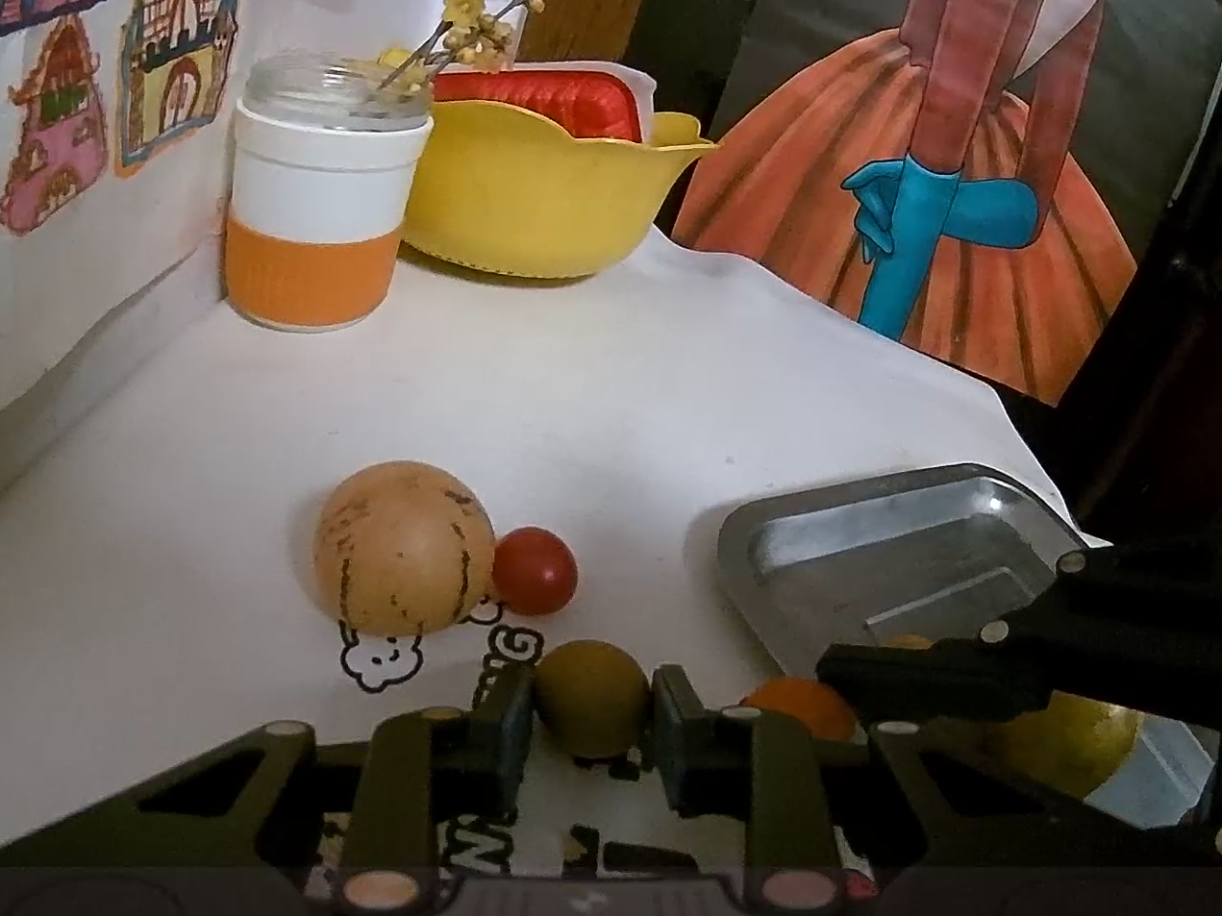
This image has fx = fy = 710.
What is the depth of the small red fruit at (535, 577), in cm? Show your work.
Physical size: about 2.4 cm
Edges: (535, 527), (535, 616)
Size in pixels = 616 - 527 = 89 px
Depth = focal length * physical size / size in pixels = 710 * 2.4 / 89 = 19.1 cm
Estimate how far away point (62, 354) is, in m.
0.170
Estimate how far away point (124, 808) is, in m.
0.065
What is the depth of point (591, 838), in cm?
15.2
